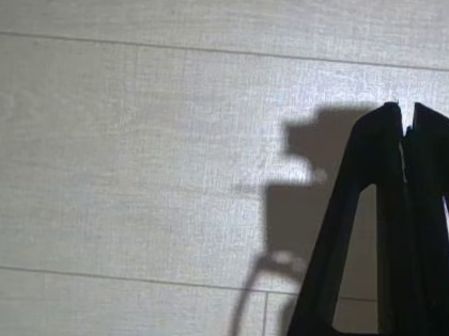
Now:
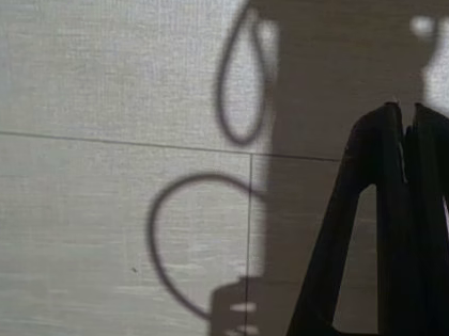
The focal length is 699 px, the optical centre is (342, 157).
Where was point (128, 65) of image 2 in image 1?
[176, 218]
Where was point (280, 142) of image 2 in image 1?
[290, 281]
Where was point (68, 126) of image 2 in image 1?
[123, 267]
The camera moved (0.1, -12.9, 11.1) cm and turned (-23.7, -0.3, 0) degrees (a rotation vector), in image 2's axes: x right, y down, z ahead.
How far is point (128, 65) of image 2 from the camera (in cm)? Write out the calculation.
Same point in image 1: (176, 218)
Lens distortion: small
Corrected for the turn = (176, 218) rotated by (23.7, 0.3, 0) degrees = (171, -80)
Parallax in y = -80 - 65 = -145 px
Pixels from centre = -80 - 157 = -237 px
Depth = (focal length * move down - pixels from centre * move ahead) / parallax = (699 * (-12.9) - (-237) * 11.1) / (-145) = (-9017.1 - (-2630.7)) / (-145) = -6386.4 / (-145) = 44.0 cm
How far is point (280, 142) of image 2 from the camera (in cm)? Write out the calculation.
Same point in image 1: (290, 281)
Lens distortion: small
Corrected for the turn = (290, 281) rotated by (23.7, 0.3, 0) degrees = (293, -13)
Parallax in y = -13 - 142 = -155 px
Pixels from centre = -13 - 157 = -170 px
Depth = (focal length * move down - pixels from centre * move ahead) / parallax = (699 * (-12.9) - (-170) * 11.1) / (-155) = (-9017.1 - (-1887)) / (-155) = -7130.1 / (-155) = 46.0 cm
